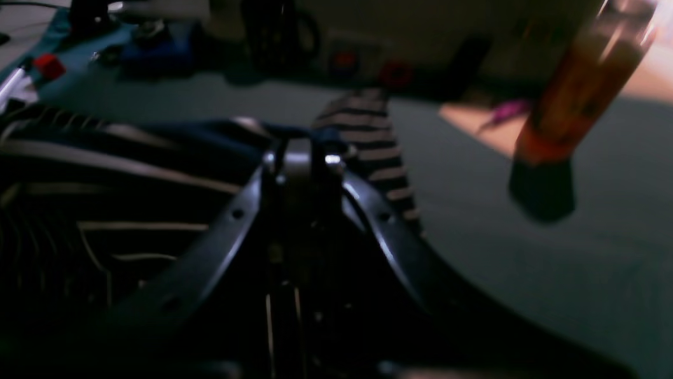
Let me know the depth of pixel column 546, row 281. No need to be exact.
approximately 14 inches
Pixel column 205, row 88 — depth? No need to be exact.
approximately 20 inches
Judge whether pixel column 315, row 116 lies more than 39 inches away from the camera. True or false?
false
Estimate how far from the lens pixel column 317, row 50 is. No need to be exact.
approximately 22 inches
What's the distance from my viewpoint to pixel column 585, row 64? No need to be exact.
approximately 13 inches
Please determine how far apart pixel column 317, row 50 and pixel column 205, row 88 are. No need to be exact.
approximately 8 inches
What's the z-distance of pixel column 638, row 308 from the camera? No need to be exact.
approximately 13 inches
Tell me the distance from the viewpoint to pixel column 432, row 170. No need to be exact.
approximately 17 inches
